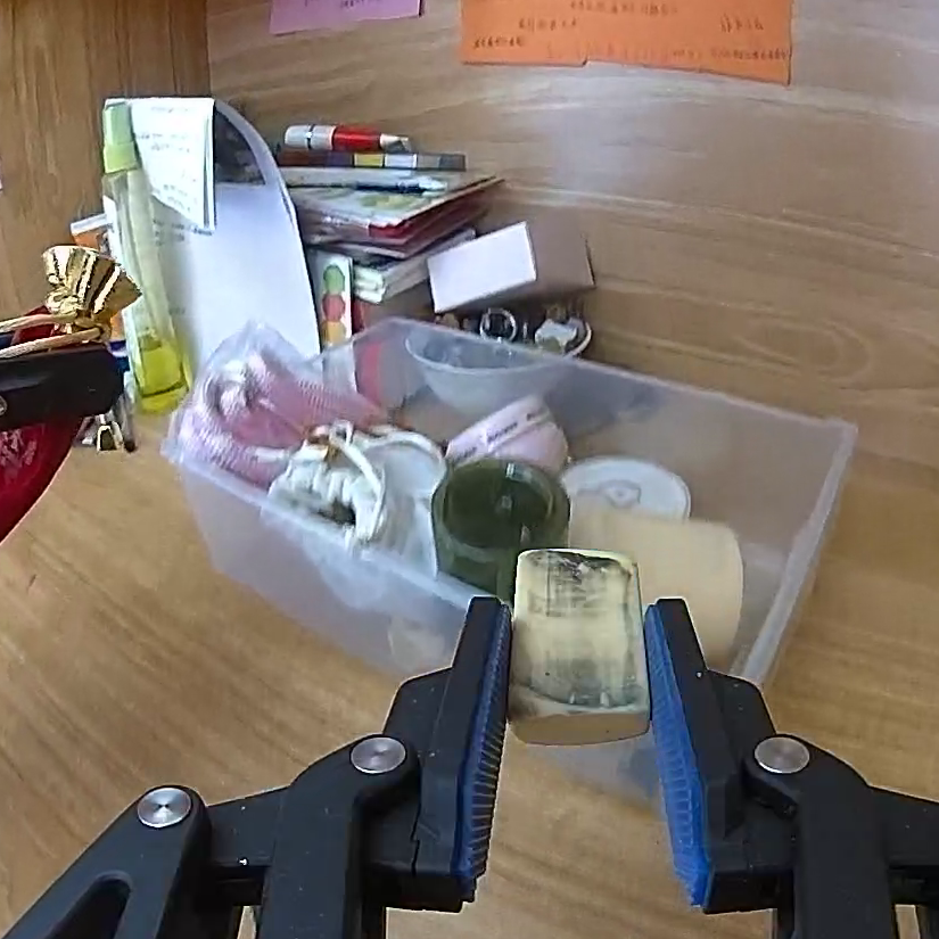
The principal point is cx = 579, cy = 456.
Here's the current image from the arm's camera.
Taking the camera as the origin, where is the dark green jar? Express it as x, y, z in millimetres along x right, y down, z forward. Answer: (-20, 20, 201)
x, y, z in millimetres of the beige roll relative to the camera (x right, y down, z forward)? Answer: (39, 40, 238)
